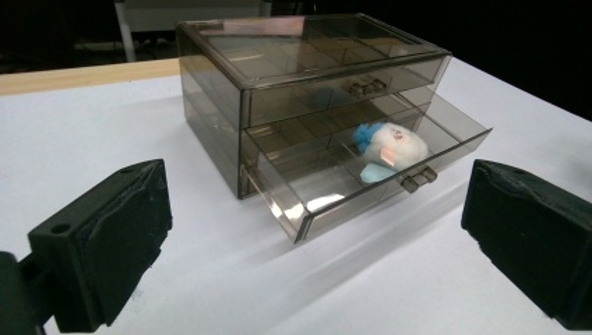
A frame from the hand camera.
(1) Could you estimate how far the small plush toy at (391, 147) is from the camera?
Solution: The small plush toy at (391, 147) lies at roughly 8.9 inches from the camera.
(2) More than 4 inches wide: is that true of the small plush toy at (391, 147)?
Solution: No.
